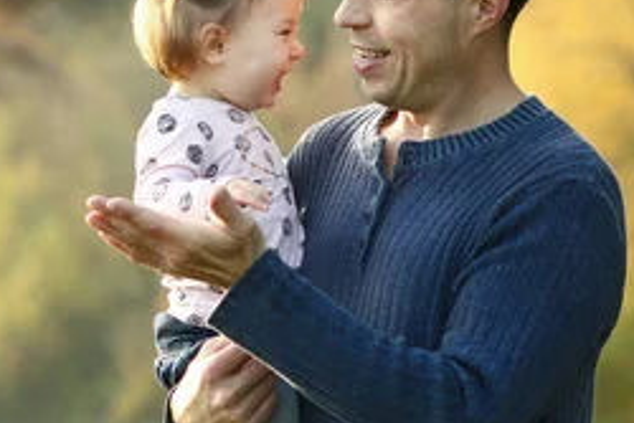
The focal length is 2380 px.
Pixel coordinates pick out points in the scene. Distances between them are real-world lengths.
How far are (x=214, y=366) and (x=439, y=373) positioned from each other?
0.39m

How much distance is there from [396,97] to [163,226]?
0.45 m

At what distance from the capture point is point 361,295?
3018 mm

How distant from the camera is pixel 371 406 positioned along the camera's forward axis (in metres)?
2.71

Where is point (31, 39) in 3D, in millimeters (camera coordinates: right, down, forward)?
(-2459, -1486, 20497)

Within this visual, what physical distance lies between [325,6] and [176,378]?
32.7m

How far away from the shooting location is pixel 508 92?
121 inches

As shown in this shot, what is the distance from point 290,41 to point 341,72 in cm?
2793

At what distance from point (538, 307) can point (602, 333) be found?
15cm

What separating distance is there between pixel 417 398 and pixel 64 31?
3420 cm

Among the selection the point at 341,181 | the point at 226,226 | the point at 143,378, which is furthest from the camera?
the point at 143,378

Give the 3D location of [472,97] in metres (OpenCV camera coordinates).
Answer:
(0.20, -0.15, 3.05)

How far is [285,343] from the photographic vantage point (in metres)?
2.69

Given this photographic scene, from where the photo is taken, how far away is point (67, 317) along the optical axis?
3232cm

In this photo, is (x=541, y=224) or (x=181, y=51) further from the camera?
(x=181, y=51)

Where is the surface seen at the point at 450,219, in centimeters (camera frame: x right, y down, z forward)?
(16, 1, 295)

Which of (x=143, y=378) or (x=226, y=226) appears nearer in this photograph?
(x=226, y=226)

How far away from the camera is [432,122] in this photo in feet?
10.1

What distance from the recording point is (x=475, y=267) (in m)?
2.87

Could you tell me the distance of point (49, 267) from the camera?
31.3 m

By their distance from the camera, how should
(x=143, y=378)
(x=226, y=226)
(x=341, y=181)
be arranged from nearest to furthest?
(x=226, y=226) < (x=341, y=181) < (x=143, y=378)

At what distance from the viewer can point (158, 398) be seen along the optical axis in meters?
32.7

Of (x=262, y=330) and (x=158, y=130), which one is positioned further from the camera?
(x=158, y=130)
